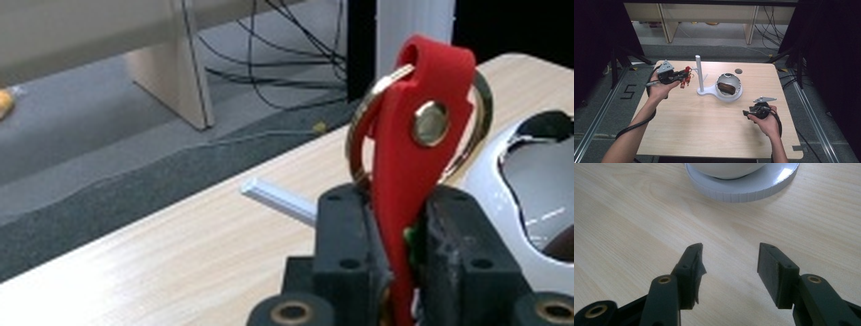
lens-to-red strap at column 404, row 191 distance	10.1 cm
estimated depth of the spot at pixel column 565, row 154	31.1 cm
the spot at pixel column 321, row 33 depth value	238.2 cm
the spot at pixel column 212, row 208 depth	43.9 cm
